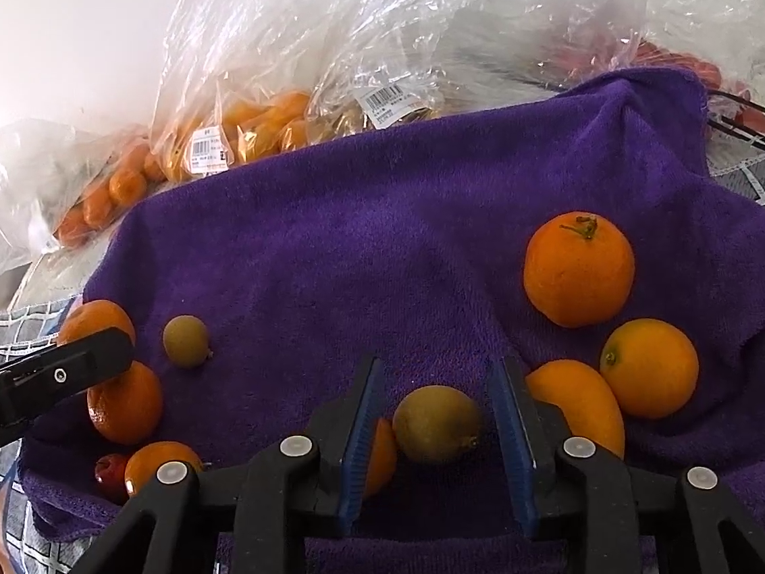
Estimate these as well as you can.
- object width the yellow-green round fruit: 2.8 cm
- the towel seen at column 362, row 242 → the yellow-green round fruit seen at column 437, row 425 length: 11.4 cm
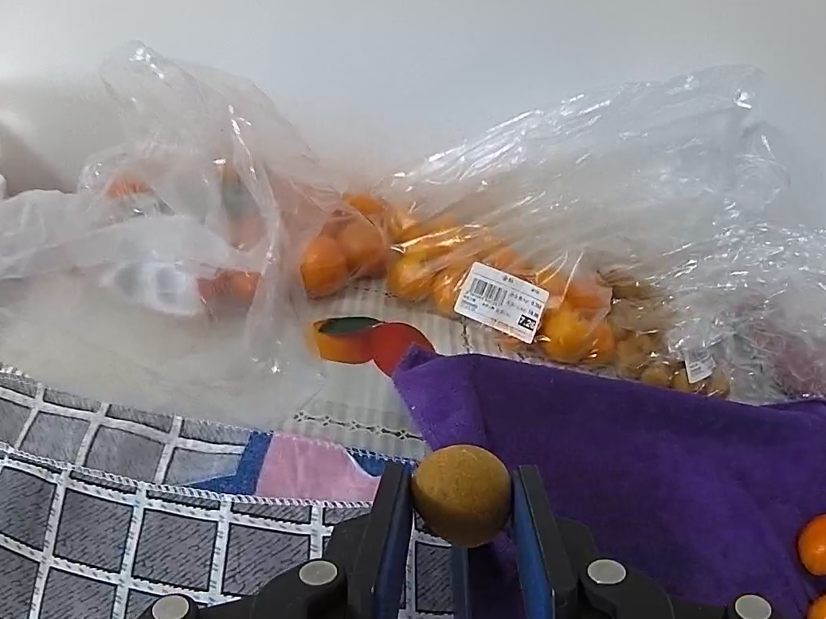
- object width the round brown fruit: 2.3 cm
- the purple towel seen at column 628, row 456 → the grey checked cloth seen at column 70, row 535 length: 30.1 cm
